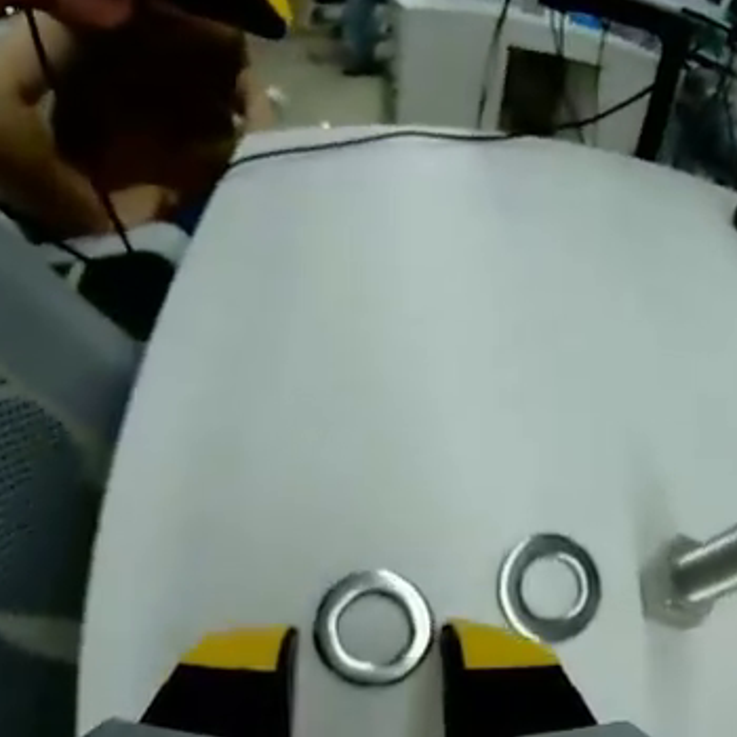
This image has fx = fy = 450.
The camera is fourteen centimetres above the table.
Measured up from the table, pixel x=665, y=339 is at zero centimetres.
